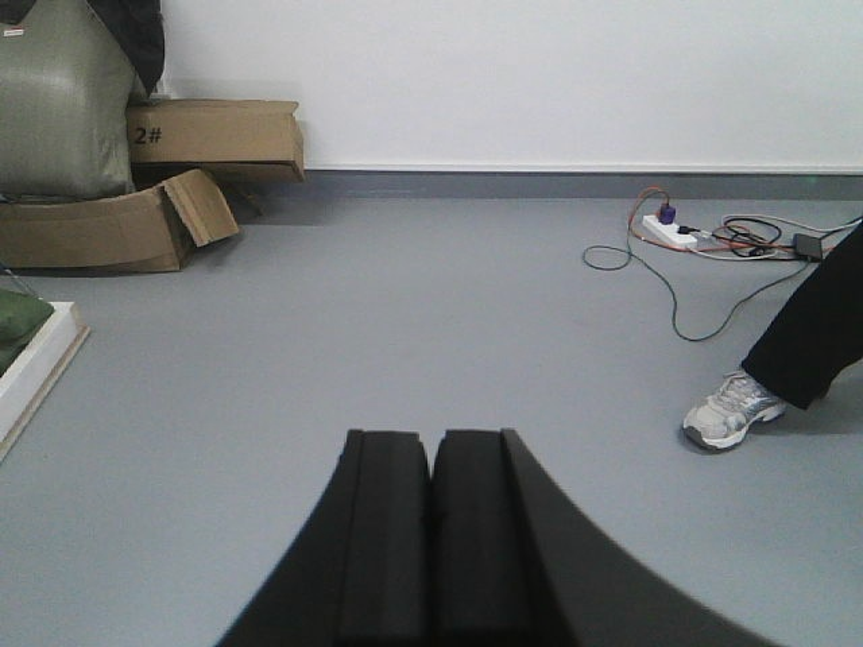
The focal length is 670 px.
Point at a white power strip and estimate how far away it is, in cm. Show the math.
Position in the image: (666, 235)
Opposite edges: (642, 221), (697, 245)
Size in pixels = √((697 − 642)² + (245 − 221)²) = 60 px
Physical size ≈ 20.4 cm
Distance from the camera = focal length × physical size / size in pixels = 670 × 20.4 / 60 = 227.8 cm
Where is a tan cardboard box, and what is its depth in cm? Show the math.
Position in the image: (240, 140)
Opposite edges: (215, 100), (215, 178)
Size in pixels = 178 − 100 = 78 px
Physical size ≈ 26.0 cm
Distance from the camera = focal length × physical size / size in pixels = 670 × 26.0 / 78 = 223.3 cm
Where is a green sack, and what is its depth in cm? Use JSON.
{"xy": [24, 313], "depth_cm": 152.8}
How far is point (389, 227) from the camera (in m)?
2.277
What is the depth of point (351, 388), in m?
1.553
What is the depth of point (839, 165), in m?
2.470
